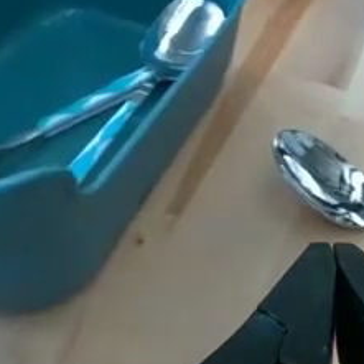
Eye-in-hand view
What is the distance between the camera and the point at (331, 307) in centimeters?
7.3 cm
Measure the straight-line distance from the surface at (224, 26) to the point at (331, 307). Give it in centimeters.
17.7 cm
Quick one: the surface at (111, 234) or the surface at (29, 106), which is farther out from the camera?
the surface at (29, 106)
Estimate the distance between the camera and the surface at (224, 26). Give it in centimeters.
22.9 cm
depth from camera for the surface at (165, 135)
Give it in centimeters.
21.5 cm
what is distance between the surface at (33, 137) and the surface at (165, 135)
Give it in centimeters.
6.6 cm
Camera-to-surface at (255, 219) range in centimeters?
22.0 cm
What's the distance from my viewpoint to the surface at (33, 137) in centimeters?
24.8 cm
